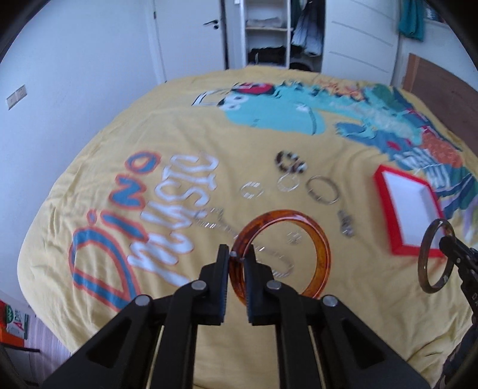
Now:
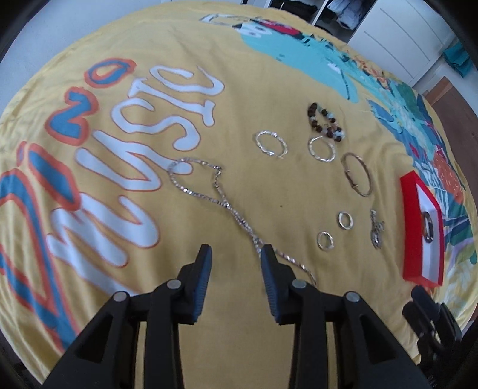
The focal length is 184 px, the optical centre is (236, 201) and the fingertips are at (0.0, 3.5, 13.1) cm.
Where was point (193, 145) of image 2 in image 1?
[206, 202]
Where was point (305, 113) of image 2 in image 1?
[274, 162]
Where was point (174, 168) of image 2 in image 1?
[197, 215]
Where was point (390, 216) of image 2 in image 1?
[362, 210]
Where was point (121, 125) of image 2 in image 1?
[163, 197]
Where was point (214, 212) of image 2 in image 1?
[221, 233]
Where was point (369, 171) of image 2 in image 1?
[334, 183]
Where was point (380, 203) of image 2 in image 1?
[348, 204]
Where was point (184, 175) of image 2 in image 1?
[203, 217]
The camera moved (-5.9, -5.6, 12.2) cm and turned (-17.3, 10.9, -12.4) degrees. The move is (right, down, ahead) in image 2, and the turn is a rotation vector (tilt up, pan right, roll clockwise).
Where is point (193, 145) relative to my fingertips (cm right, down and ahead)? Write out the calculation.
Same point in image 1: (206, 202)
Lens distortion: small
Without the rotation = (206, 202) rotated by (17.3, -10.9, 12.4) degrees = (173, 132)
Shift in x = 173 - 193 = -20 px
Pixels from centre = 173 - 236 = -63 px
Depth = (focal length * move right - pixels from centre * move ahead) / shift = (184 * (-5.9) - (-63) * 12.2) / (-20) = (-1085.6 - (-768.6)) / (-20) = -317 / (-20) = 15.8 cm
Right of the camera: about -3.9 cm
Down from the camera: about -5.1 cm
From the fingertips = (right, down, depth) - fingertips = (-3.9, -5.1, 15.8) - (0.0, 3.5, 13.1) = (-3.9, -8.6, 2.7) cm
Between the fingers? no
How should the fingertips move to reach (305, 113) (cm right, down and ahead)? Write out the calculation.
Same point in image 1: (274, 162)
Lens distortion: too large to triangulate
Estimated depth: about 23.0 cm
Right of the camera: about 10.0 cm
Down from the camera: about -12.7 cm
From the fingertips = (right, down, depth) - fingertips = (10.0, -12.7, 23.0) - (0.0, 3.5, 13.1) = (10.0, -16.2, 9.9) cm
Between the fingers? no
